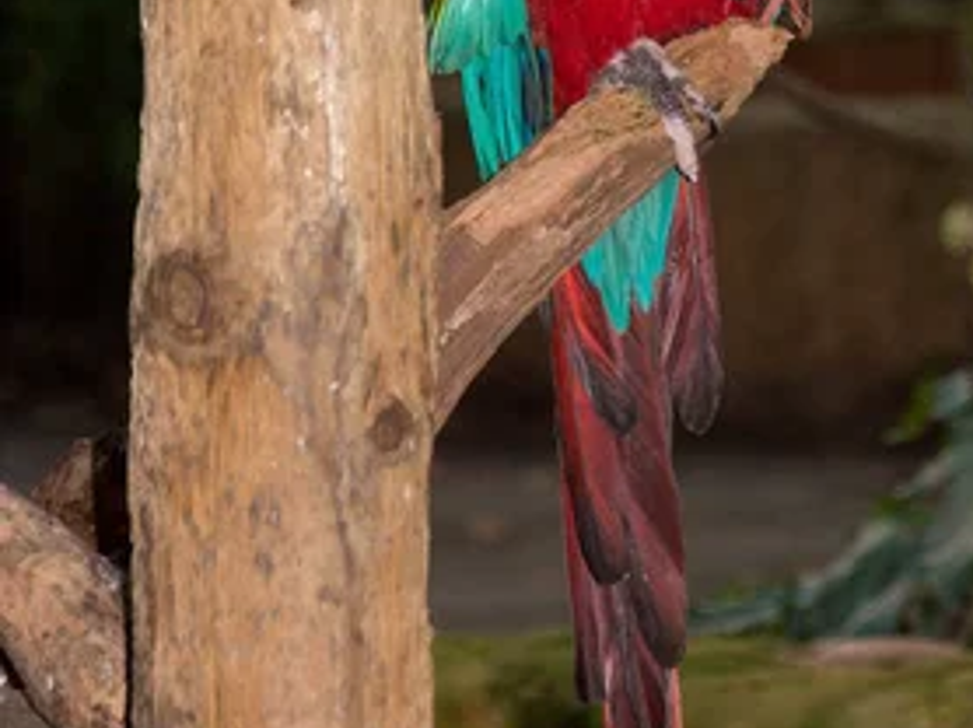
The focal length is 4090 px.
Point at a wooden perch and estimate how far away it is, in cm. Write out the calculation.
Pixel: (568, 201)
Endpoints: (439, 330), (750, 22)
Size in pixels = √((750 − 439)² + (330 − 22)²) = 438 px
Real size ≈ 24.5 cm
Depth = focal length × real size ÷ size in pixels = 4090 × 24.5 ÷ 438 = 228.8 cm
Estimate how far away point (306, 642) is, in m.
2.079
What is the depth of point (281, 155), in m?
2.071
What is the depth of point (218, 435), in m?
2.080
